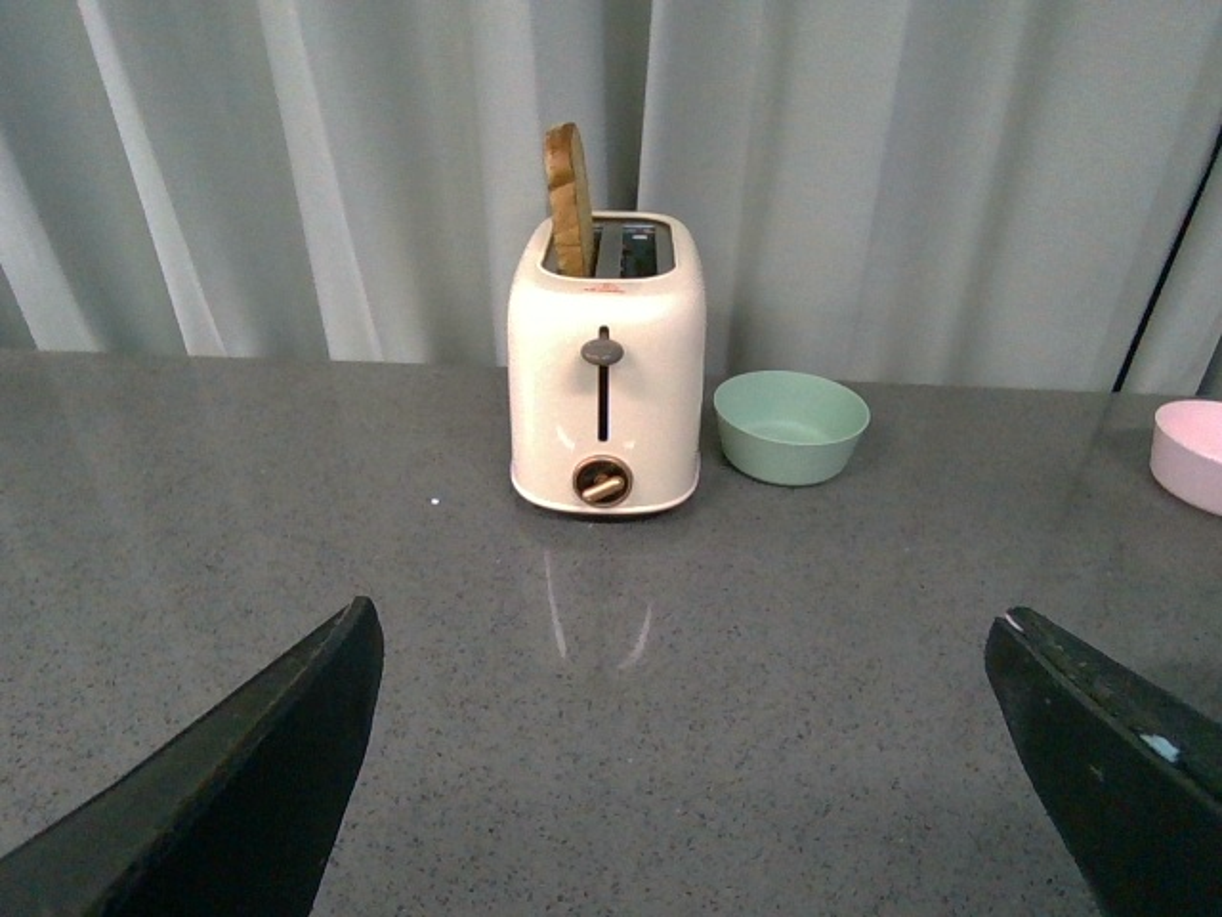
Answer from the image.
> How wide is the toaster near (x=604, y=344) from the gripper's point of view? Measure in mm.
123
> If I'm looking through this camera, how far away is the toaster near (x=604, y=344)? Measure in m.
0.438
